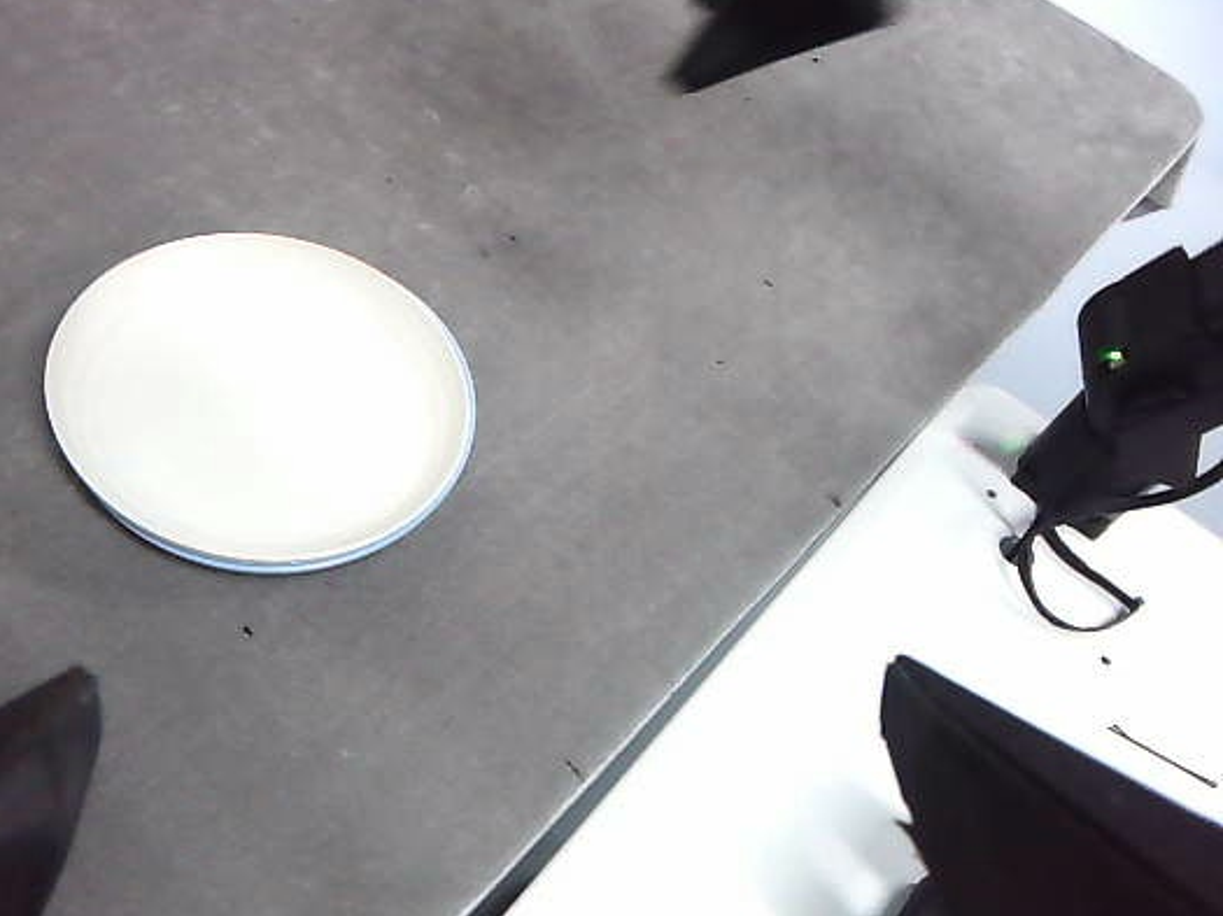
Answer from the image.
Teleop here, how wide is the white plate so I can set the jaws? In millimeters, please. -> 207 millimeters.
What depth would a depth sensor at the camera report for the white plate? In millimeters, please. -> 537 millimeters.
